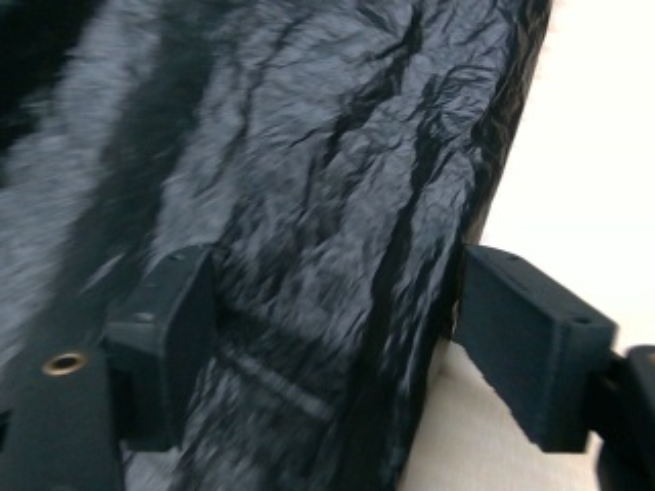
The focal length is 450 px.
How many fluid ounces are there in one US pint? There are 16 US fluid ounces in one US pint.
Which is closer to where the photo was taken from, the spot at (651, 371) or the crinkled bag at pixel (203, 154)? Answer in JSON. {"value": "spot at (651, 371)"}
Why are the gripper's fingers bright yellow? They aren't yellow; they're dark, nearly black.
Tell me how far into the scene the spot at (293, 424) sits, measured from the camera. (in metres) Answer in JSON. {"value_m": 0.096}
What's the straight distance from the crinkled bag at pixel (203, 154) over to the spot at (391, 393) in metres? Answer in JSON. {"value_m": 0.092}
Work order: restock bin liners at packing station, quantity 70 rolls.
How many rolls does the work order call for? The work order calls for 70 rolls.
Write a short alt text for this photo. Gripper over wrinkled black plastic
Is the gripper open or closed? The gripper is open, with a clear gap between its two fingers.
